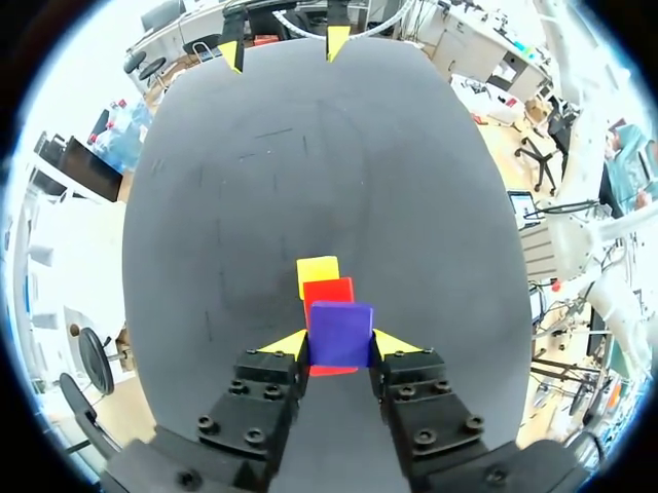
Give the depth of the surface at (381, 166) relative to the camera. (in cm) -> 28.1
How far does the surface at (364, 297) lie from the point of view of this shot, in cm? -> 24.7
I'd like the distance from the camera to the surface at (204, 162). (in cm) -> 26.6
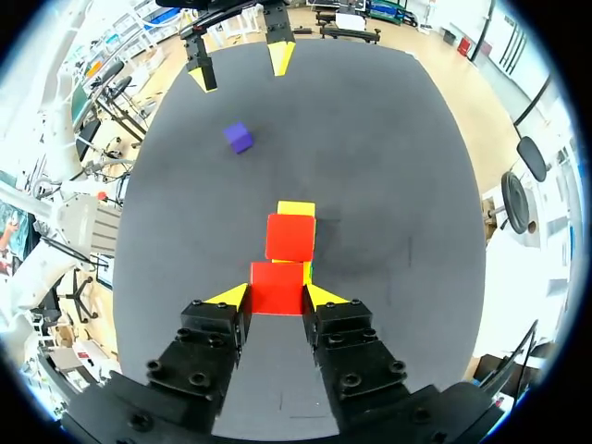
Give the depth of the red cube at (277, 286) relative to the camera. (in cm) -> 10.2
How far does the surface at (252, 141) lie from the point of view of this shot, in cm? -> 27.7
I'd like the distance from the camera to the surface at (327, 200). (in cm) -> 24.9
